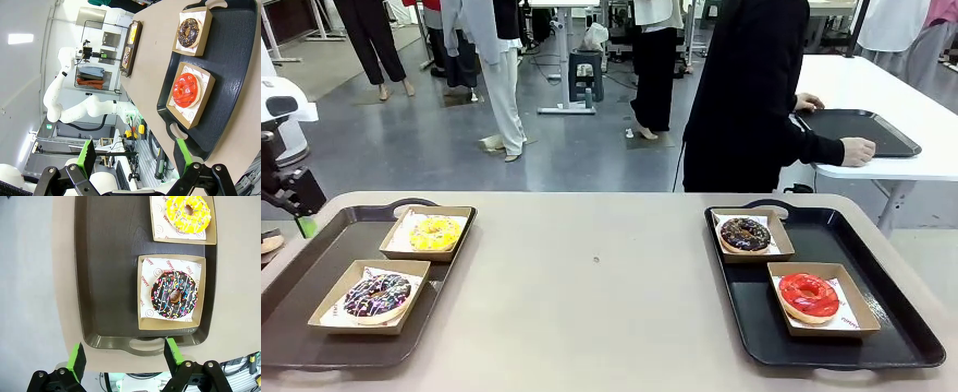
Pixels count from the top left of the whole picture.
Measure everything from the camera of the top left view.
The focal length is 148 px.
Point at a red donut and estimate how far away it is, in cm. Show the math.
Location: (185, 89)
Opposite edges: (183, 108), (189, 73)
Apparent size = √((189 − 183)² + (108 − 73)²) = 36 px
True size ≈ 9.0 cm
Distance from the camera = focal length × true size ÷ apparent size = 148 × 9.0 ÷ 36 = 37.0 cm
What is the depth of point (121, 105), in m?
1.173
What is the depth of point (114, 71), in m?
4.617
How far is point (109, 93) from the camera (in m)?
4.752
